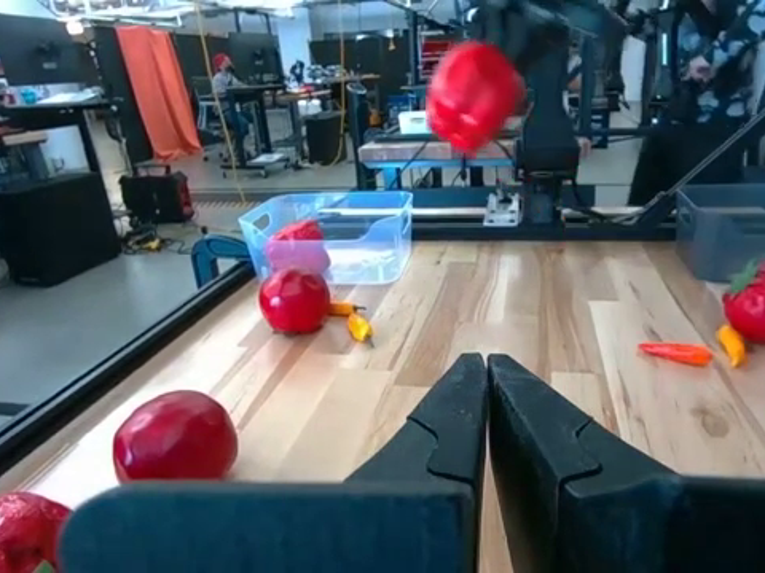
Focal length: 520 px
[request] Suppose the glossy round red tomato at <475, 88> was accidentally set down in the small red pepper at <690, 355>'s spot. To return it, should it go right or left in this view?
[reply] left
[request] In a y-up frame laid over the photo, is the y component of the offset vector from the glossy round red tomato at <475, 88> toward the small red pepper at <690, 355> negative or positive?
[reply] negative
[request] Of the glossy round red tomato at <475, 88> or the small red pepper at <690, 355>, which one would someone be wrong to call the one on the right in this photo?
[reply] the glossy round red tomato
